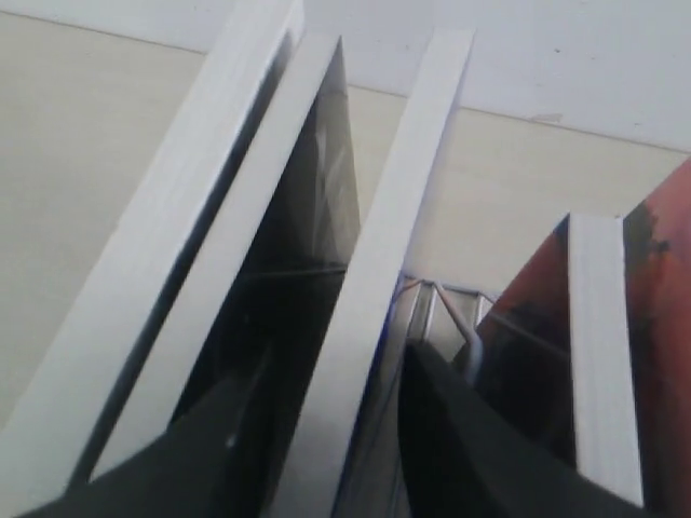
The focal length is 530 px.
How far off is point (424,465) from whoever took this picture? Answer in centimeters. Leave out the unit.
9.5
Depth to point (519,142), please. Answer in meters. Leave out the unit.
0.394
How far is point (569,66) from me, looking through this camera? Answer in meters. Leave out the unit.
0.348
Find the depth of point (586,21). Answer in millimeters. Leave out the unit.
317
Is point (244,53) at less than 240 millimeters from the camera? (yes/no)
Yes.
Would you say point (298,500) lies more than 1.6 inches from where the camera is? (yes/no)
Yes.
